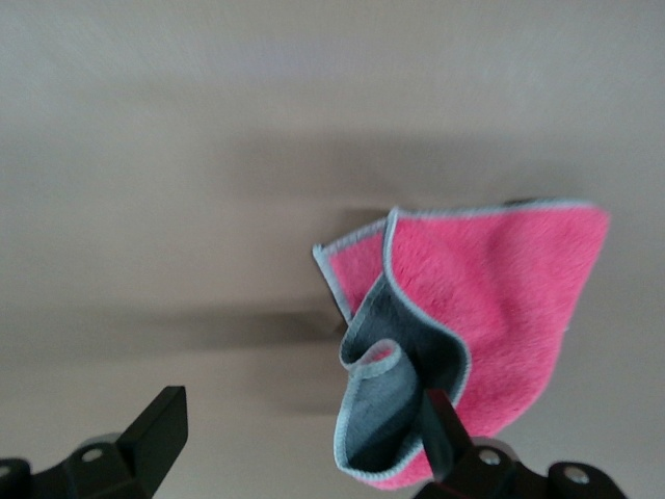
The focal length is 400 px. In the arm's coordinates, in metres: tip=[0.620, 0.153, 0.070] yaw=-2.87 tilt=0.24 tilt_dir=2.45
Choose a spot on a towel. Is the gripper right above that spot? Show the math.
Towel: pixel (487, 333)
Going straight down, the gripper lands at: (297, 316)
Gap right in the image ≈ 0.104 m
Gap up in the image ≈ -0.006 m
Image right, in the arm's axes = (cos(yaw), sin(yaw)) = (cos(-2.87), sin(-2.87)) = (-0.963, -0.268)
Image up, in the arm's axes = (-sin(yaw), cos(yaw)) = (0.268, -0.963)
Move = gap right × image right + gap up × image up = 0.104 × (-0.963, -0.268) + (-0.006) × (0.268, -0.963) = (-0.102, -0.022) m
Goal = tip + move = (0.620, 0.153) + (-0.102, -0.022) = (0.518, 0.131) m
Length of the move = √((-0.102)² + (-0.022)²) = 0.104 m
Lined up (within 0.02 m)? 0.104 ≥ 0.02, so no
